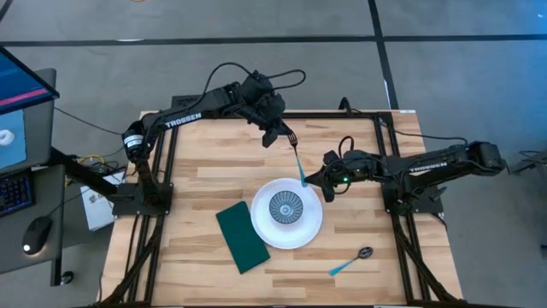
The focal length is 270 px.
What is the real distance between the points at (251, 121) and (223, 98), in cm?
12.2
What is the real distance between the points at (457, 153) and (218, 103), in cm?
62.3
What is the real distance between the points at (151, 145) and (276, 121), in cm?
34.8
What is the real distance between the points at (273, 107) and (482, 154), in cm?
56.1
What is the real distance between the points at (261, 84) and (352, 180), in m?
0.391
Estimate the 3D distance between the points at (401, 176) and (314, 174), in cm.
25.8
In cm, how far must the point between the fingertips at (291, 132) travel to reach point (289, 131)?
1.4
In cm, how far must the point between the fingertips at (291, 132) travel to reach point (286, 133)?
1.7
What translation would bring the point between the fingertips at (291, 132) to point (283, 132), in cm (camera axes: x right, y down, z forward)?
-2.5, 0.1, -1.7
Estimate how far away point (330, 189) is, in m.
0.784
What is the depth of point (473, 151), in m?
0.723
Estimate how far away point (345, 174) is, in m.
0.824
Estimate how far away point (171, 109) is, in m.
0.691
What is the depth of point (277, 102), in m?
0.763
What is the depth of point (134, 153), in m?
0.693
